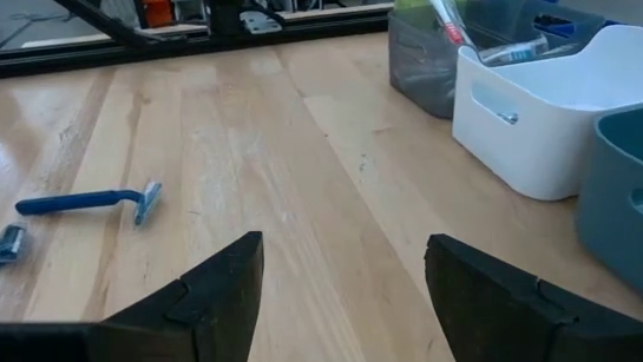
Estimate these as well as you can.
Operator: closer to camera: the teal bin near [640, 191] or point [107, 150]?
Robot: teal bin near [640, 191]
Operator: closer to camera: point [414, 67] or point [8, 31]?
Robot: point [414, 67]
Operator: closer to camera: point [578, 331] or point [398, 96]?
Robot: point [578, 331]
